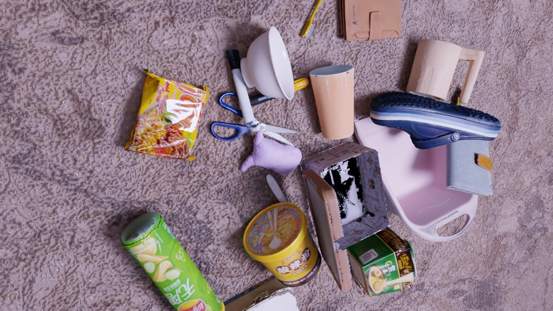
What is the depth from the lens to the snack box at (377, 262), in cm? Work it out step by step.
Edge pixels: (387, 227), (400, 291)
Physical span across the view ≈ 13.6 cm
Span in pixels = √((400 - 387)² + (291 - 227)²) = 65 px
Focal length ≈ 400 px
Distance from the camera = focal length × physical span / span in pixels = 400 × 13.6 / 65 = 83.7 cm
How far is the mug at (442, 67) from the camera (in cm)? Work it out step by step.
Edge pixels: (412, 63), (476, 79)
Physical span across the view ≈ 13.0 cm
Span in pixels = √((476 - 412)² + (79 - 63)²) = 66 px
Distance from the camera = focal length × physical span / span in pixels = 400 × 13.0 / 66 = 78.8 cm
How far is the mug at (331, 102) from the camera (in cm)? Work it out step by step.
Edge pixels: (331, 65), (338, 139)
Physical span across the view ≈ 13.4 cm
Span in pixels = √((338 - 331)² + (139 - 65)²) = 74 px
Distance from the camera = focal length × physical span / span in pixels = 400 × 13.4 / 74 = 72.4 cm
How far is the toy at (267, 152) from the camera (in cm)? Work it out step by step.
Edge pixels: (253, 141), (300, 162)
Physical span across the view ≈ 9.2 cm
Span in pixels = √((300 - 253)² + (162 - 141)²) = 51 px
Distance from the camera = focal length × physical span / span in pixels = 400 × 9.2 / 51 = 72.2 cm
